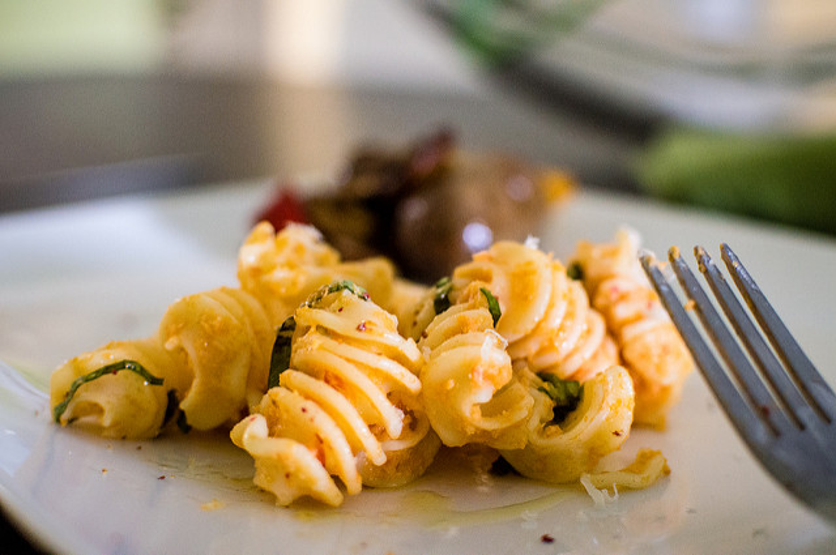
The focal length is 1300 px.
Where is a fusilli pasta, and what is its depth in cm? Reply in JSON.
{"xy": [636, 324], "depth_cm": 25.8}
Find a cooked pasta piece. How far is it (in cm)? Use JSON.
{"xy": [186, 366], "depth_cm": 24.6}
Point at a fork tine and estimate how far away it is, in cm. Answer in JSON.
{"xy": [704, 355], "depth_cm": 21.8}
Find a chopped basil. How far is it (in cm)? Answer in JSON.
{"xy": [99, 374], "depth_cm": 23.7}
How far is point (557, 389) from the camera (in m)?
0.240
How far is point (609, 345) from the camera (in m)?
0.256
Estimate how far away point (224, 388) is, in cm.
24.0
